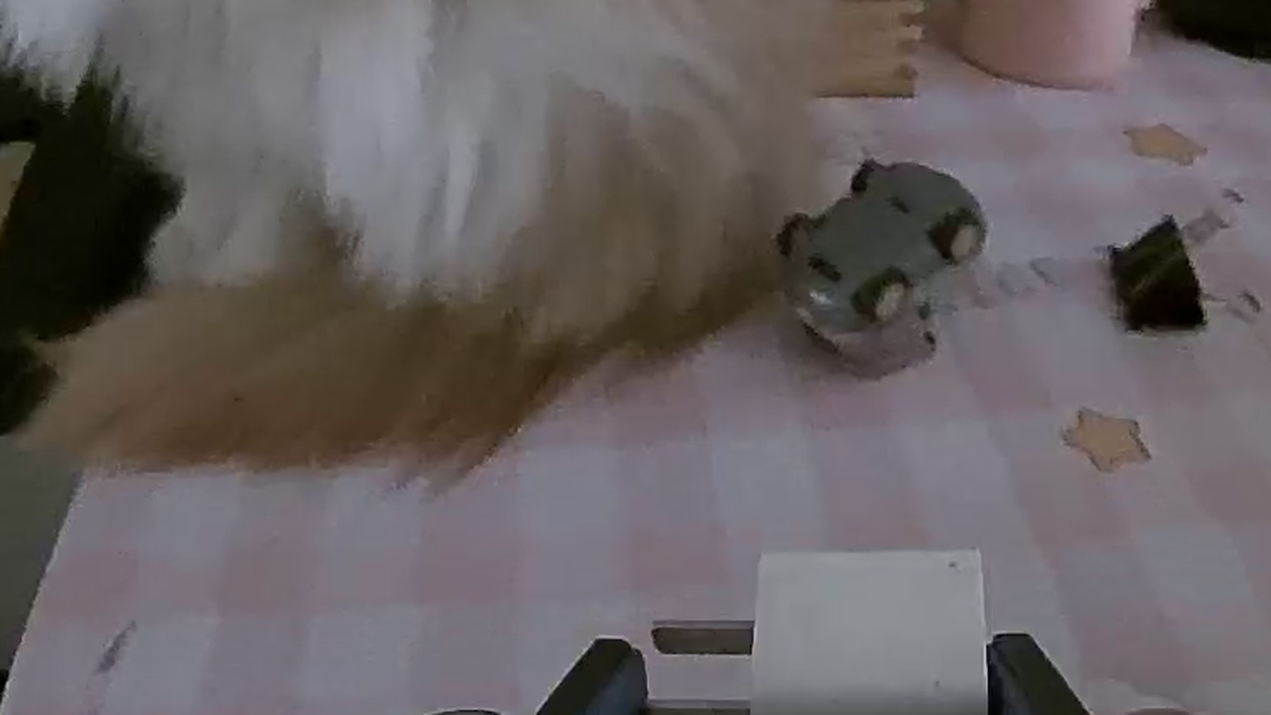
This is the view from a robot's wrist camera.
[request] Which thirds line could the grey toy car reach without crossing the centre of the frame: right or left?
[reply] Right
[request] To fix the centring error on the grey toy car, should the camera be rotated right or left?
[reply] Right
